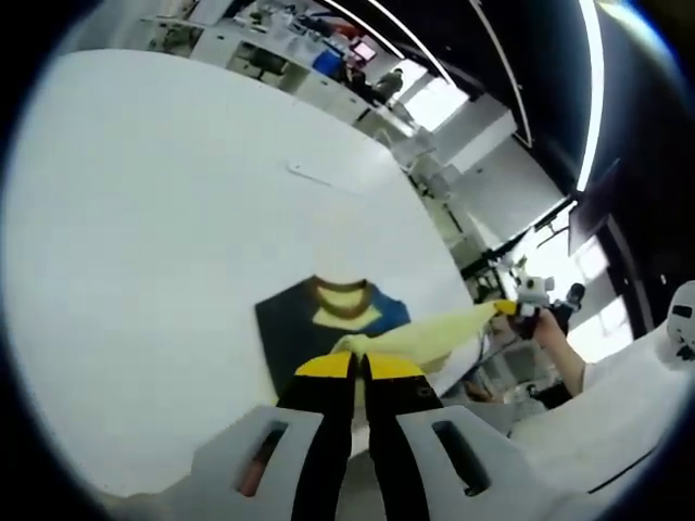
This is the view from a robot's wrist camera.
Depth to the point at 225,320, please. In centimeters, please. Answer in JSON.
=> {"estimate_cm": 24.1}
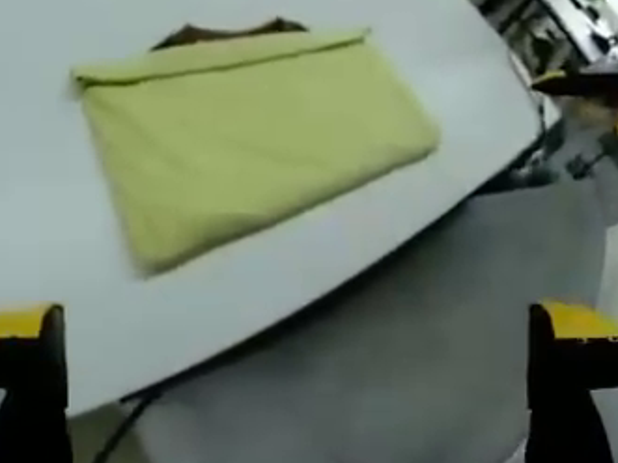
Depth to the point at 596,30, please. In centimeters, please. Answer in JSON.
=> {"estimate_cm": 82.3}
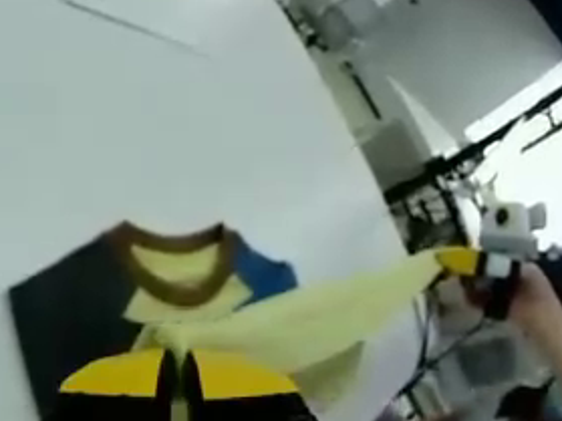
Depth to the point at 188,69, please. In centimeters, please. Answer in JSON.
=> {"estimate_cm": 53.6}
